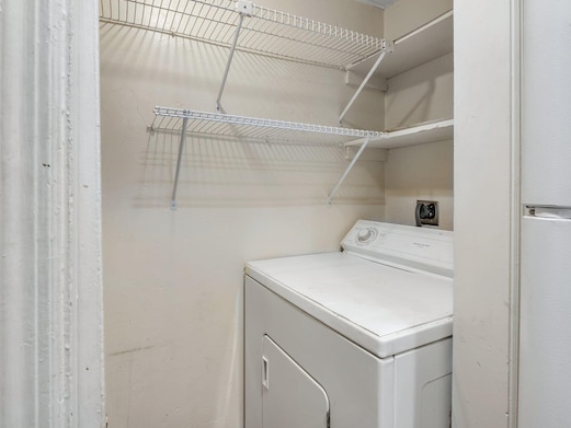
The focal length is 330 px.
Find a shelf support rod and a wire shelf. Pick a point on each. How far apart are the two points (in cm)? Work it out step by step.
Shelf support rod: pixel (229, 62), depth ≈ 118.2 cm
Wire shelf: pixel (251, 128), depth ≈ 138.1 cm
Difference in the image plane ≈ 20.5 cm
Depth difference = 138.1 - 118.2 = 19.9 cm
Distance = √(difference in the image plane² + depth difference²) = √(20.5² + 19.9²) = 28.6 cm
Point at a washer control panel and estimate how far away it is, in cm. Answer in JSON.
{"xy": [402, 245], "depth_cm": 132.9}
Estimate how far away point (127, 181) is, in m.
1.207
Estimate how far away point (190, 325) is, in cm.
130.2
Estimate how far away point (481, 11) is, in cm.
73.2
